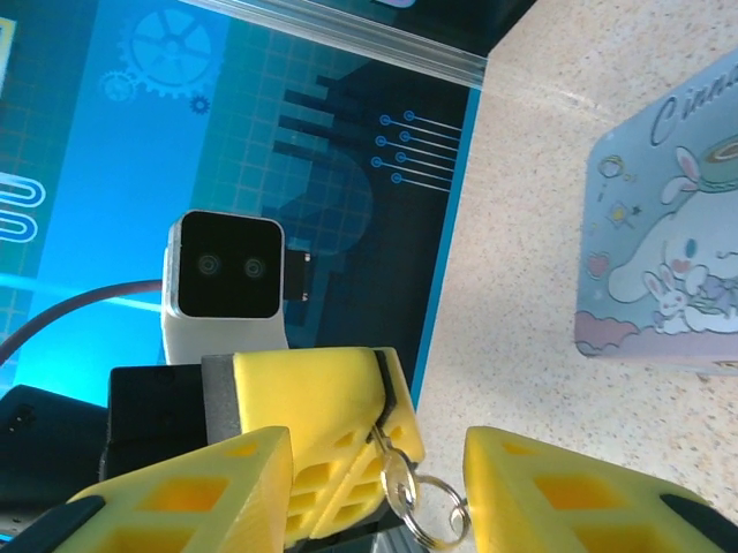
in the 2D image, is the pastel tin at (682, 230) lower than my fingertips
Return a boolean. False.
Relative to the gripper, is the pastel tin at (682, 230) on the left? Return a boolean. False
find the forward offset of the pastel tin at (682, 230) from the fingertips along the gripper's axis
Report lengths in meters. About 0.114 meters.
